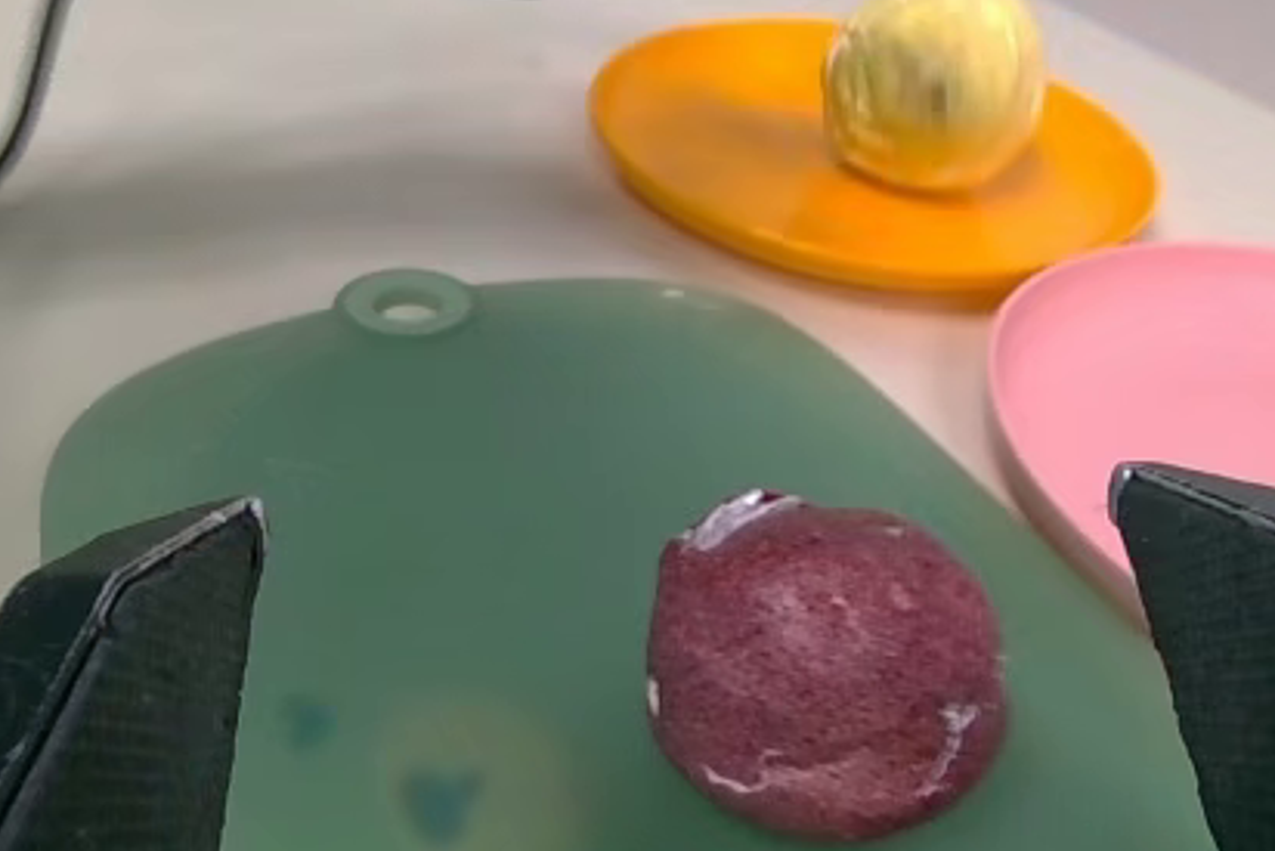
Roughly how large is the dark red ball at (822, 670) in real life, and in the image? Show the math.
Physical size ≈ 6.1 cm
Edges: (652, 646), (1004, 696)
Apparent size = √((1004 - 652)² + (696 - 646)²) = 356 px
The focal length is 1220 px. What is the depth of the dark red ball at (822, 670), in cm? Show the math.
Depth = focal length × physical size / apparent size = 1220 × 6.1 / 356 = 20.9 cm
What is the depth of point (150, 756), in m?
0.074
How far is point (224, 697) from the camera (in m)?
0.089
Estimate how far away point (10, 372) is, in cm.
30.8
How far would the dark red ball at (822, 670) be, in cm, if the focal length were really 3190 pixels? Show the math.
Depth = focal length × physical size / apparent size = 3190 × 6.1 / 356 = 54.7 cm
